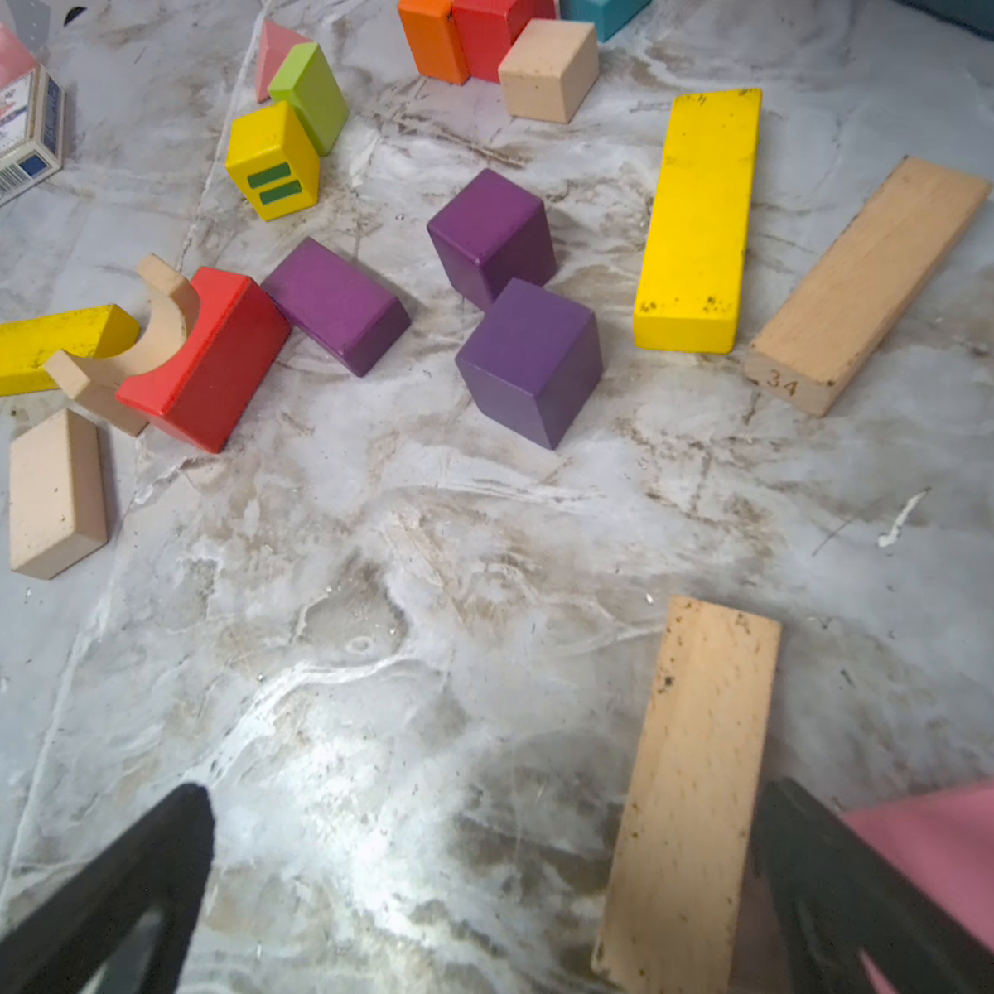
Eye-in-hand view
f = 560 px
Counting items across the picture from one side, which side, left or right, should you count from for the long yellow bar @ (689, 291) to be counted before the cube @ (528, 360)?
right

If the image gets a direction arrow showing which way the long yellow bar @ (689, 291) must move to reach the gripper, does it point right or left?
left

